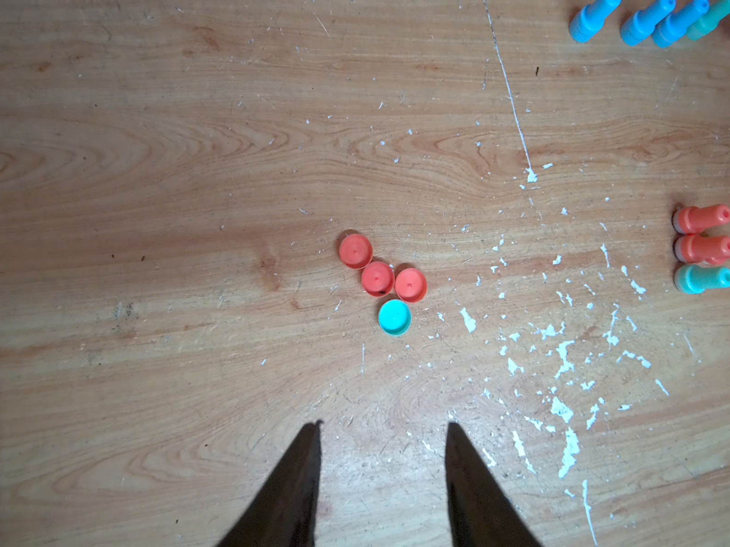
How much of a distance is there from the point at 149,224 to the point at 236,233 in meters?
0.060

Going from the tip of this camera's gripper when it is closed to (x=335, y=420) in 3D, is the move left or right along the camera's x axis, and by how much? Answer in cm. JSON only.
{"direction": "left", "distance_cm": 2.7}

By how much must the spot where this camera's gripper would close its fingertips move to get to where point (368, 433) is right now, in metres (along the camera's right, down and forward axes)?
(-0.001, 0.067, 0.144)

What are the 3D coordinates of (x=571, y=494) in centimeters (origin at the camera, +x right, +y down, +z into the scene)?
(17.6, 17.6, 25.7)

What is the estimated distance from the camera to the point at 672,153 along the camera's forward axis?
300 millimetres

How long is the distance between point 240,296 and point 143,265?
70 millimetres

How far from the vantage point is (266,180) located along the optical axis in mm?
245

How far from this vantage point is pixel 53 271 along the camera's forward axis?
222 mm

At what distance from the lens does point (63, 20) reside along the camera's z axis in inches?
9.22

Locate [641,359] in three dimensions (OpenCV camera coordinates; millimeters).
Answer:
(258, 76, 276)

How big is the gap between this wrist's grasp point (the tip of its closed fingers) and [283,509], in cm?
3.7

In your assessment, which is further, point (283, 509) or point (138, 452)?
point (138, 452)

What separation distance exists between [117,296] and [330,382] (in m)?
0.162

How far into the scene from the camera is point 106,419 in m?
0.219

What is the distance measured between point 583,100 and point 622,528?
0.369 metres

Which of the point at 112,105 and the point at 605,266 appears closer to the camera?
the point at 112,105

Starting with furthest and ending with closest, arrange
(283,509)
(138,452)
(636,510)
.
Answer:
(636,510)
(138,452)
(283,509)

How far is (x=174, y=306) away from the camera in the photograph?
230mm

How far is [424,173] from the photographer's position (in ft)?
0.862

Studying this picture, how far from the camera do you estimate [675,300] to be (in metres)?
0.287

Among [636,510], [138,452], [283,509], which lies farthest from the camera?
[636,510]

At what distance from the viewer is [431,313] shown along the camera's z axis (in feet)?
0.834

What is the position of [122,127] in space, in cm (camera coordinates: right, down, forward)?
(-18.0, -10.2, 23.4)

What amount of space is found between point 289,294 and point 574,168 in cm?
28.4

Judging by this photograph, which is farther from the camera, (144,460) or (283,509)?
(144,460)

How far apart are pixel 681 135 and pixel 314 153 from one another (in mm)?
382

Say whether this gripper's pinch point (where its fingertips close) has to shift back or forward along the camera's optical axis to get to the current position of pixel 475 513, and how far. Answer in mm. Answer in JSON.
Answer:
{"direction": "back", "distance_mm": 32}
